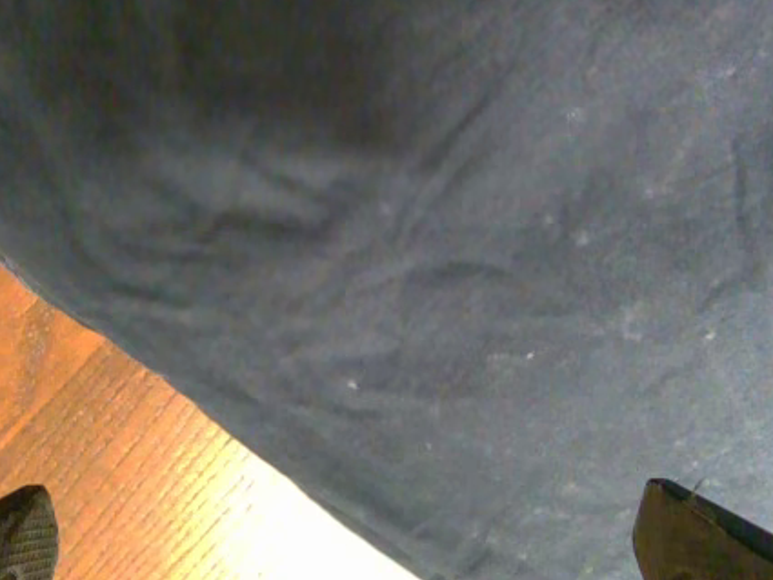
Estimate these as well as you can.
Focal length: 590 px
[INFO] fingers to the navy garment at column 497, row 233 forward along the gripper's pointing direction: 10.3 centimeters
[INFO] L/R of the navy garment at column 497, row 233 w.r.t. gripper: right
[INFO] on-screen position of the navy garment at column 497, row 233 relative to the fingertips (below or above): above
